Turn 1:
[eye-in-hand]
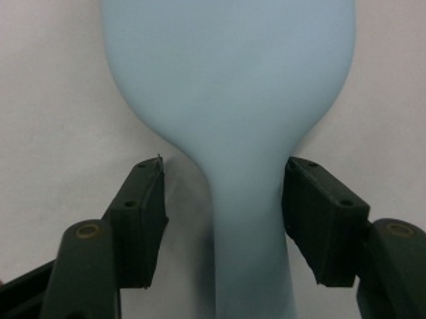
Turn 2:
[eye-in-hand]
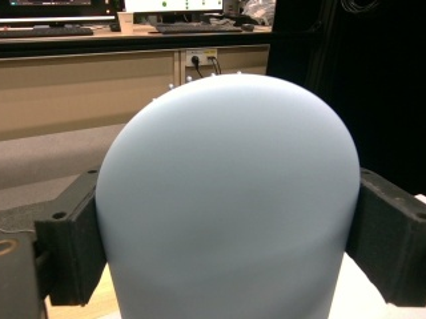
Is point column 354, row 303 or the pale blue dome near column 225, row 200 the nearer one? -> pale blue dome near column 225, row 200
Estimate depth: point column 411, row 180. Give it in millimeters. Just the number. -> 1062
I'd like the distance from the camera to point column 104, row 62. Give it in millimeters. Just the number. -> 1361
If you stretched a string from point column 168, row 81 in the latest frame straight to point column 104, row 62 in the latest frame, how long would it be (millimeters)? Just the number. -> 340
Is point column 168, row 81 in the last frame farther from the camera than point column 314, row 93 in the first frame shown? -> Yes.
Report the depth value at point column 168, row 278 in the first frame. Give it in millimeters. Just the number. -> 106
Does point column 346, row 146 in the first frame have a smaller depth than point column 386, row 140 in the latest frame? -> Yes.
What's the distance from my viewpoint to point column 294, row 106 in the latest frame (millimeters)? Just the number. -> 74
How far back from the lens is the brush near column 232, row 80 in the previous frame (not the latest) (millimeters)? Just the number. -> 71
